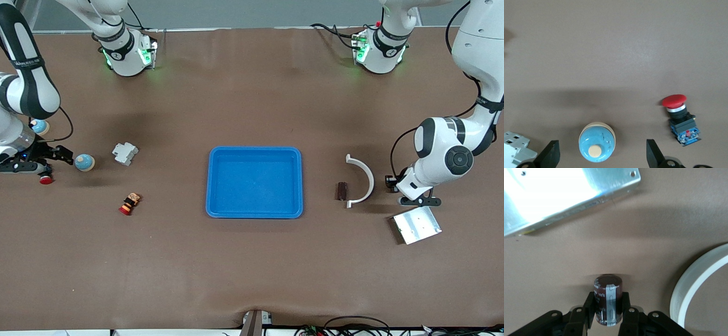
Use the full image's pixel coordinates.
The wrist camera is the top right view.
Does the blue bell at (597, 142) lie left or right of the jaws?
Left.
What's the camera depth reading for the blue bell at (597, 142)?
~0.228 meters.
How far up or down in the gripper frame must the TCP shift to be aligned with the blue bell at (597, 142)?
Down: 0.031 meters.
